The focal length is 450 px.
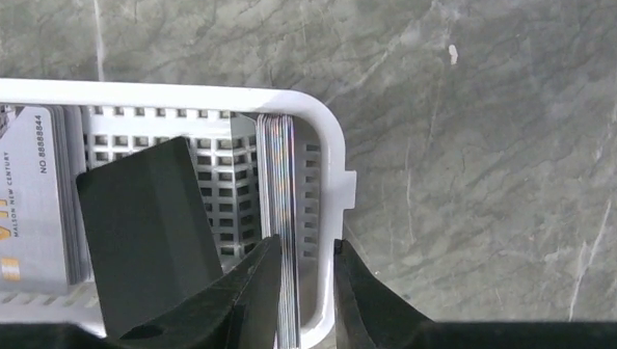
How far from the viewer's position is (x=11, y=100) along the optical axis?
0.170m

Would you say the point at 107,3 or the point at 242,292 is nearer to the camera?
the point at 242,292

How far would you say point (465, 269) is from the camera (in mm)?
214

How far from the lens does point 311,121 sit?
6.46 inches

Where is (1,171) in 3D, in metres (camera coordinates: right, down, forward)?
(-0.133, -0.001, 0.198)

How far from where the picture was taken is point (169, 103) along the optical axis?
16.7cm

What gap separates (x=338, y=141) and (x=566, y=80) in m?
0.108

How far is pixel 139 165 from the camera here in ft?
0.634

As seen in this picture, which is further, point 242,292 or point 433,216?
point 433,216

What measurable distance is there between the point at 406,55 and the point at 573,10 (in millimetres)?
71

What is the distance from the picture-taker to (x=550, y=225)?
0.206 meters

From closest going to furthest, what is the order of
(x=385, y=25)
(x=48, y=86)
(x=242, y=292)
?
(x=242, y=292), (x=48, y=86), (x=385, y=25)

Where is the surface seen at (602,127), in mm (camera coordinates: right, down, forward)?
(130, -21, 194)

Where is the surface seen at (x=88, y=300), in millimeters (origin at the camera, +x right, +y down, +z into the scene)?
(-101, 58, 208)

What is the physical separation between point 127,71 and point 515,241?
0.641 ft

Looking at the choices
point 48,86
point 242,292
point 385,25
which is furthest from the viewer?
point 385,25

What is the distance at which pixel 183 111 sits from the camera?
0.199 metres

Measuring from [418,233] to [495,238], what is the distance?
37 millimetres

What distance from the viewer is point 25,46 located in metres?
0.207

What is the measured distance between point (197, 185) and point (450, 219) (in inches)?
4.55

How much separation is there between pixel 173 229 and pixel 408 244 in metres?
0.107

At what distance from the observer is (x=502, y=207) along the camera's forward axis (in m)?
0.206
